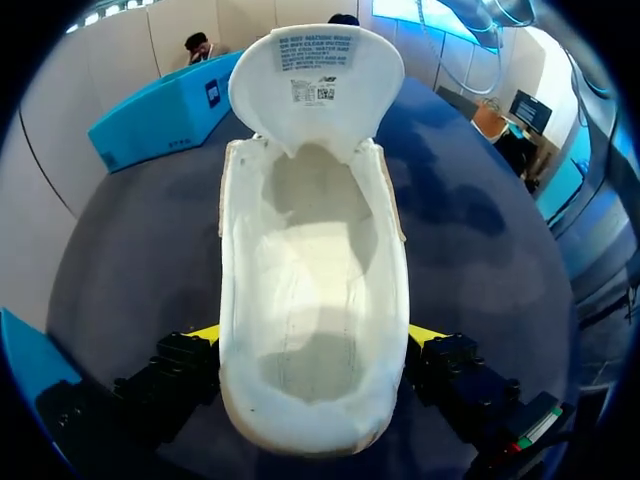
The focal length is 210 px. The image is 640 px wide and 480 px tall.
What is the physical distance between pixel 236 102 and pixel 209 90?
36.3 centimetres

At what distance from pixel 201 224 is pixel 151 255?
74 millimetres

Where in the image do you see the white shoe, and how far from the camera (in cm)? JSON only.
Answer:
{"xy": [315, 250], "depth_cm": 16.0}

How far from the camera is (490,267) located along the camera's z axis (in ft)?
0.583

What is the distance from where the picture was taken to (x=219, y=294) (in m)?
0.167

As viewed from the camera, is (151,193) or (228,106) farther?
(228,106)

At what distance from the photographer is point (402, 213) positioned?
8.48 inches

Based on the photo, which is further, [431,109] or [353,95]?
[431,109]

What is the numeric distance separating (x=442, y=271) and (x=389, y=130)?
27.1cm

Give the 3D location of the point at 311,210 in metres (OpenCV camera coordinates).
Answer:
(-0.005, -0.027, 0.163)

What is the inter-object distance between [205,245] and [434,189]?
0.916 feet

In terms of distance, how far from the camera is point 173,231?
0.670 ft

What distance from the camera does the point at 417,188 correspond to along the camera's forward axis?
0.238 metres

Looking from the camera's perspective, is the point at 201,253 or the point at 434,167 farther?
the point at 434,167

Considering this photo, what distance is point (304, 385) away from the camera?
116 mm

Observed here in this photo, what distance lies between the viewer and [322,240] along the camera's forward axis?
0.533ft

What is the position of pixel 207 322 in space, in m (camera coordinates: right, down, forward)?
(-0.094, 0.065, 0.153)

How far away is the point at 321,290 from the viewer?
0.148 meters
